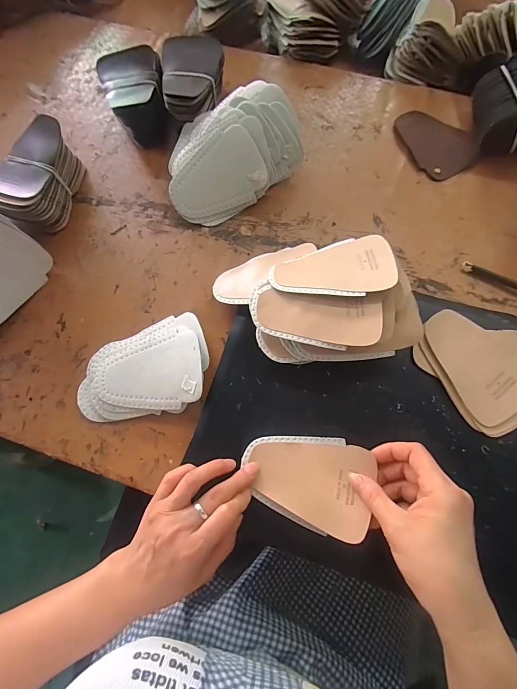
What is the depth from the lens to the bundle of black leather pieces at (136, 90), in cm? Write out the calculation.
Edges: (123, 49), (148, 149)
Real size across the view ≈ 15.2 cm
Size in pixels = sqrt((148 - 123)^2 + (149 - 49)^2) = 103 px
Focal length ≈ 330 px
Distance = focal length * real size / size in pixels = 330 * 15.2 / 103 = 48.7 cm
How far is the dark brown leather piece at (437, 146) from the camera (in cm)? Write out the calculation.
Edges: (411, 111), (454, 176)
Real size across the view ≈ 11.4 cm
Size in pixels = sqrt((454 - 411)^2 + (176 - 111)^2) = 78 px
Distance = focal length * real size / size in pixels = 330 * 11.4 / 78 = 48.2 cm
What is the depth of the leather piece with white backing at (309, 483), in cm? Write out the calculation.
Edges: (240, 467), (377, 468)
Real size across the view ≈ 13.7 cm
Size in pixels = sqrt((377 - 240)^2 + (468 - 467)^2) = 137 px
Distance = focal length * real size / size in pixels = 330 * 13.7 / 137 = 33.0 cm
